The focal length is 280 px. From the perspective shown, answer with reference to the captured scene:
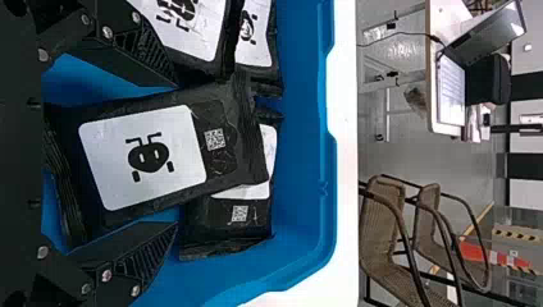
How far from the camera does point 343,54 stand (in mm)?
416

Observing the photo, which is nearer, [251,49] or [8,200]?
[8,200]

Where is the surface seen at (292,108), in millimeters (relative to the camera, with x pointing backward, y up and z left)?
(-277, 44, -17)

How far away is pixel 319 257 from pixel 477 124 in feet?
4.929

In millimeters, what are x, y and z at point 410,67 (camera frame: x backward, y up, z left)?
(-2729, 842, -1328)

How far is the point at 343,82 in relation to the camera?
417 mm

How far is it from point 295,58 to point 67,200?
0.218 m

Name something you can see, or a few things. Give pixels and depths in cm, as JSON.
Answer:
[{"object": "black packet", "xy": [223, 169], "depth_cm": 21.3}]

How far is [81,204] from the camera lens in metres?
0.176

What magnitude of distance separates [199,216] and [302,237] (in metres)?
0.105

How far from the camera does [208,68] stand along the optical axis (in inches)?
8.80

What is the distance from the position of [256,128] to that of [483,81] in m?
1.289

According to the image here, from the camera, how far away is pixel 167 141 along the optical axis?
0.616 feet

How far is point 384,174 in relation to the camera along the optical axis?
226.6 cm

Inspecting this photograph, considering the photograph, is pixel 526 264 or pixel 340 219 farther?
pixel 526 264

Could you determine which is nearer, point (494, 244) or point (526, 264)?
point (526, 264)

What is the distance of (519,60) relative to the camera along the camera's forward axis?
7.745 meters

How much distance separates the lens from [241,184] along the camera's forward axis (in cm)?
22.4
